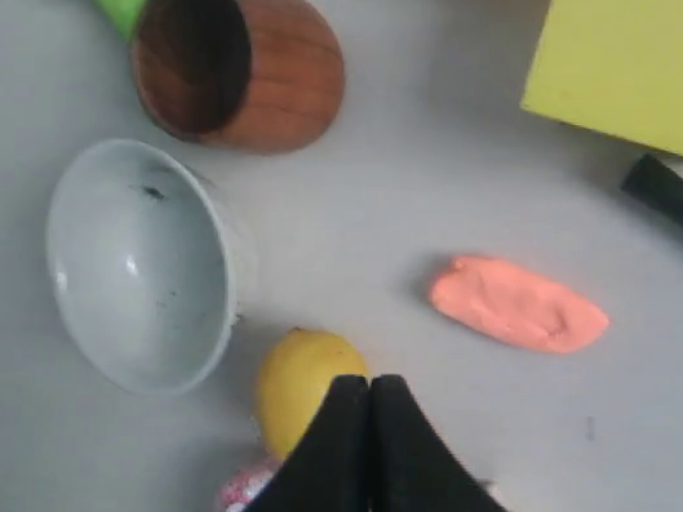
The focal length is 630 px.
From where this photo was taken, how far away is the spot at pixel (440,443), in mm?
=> About 91 mm from the camera.
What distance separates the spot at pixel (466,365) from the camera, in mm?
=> About 299 mm.
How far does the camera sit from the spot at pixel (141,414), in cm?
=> That's 42.0 cm.
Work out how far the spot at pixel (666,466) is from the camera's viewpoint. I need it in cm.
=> Looks like 26.1 cm.
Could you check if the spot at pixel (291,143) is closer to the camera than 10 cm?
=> No.
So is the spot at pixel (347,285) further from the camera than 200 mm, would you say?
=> Yes.
